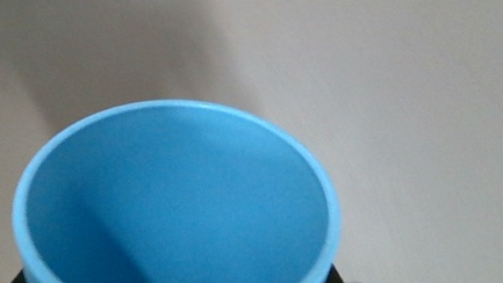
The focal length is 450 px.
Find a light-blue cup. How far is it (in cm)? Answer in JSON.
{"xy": [177, 222], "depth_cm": 15.8}
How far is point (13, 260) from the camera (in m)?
0.265
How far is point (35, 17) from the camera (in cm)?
25.0
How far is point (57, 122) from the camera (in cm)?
25.6
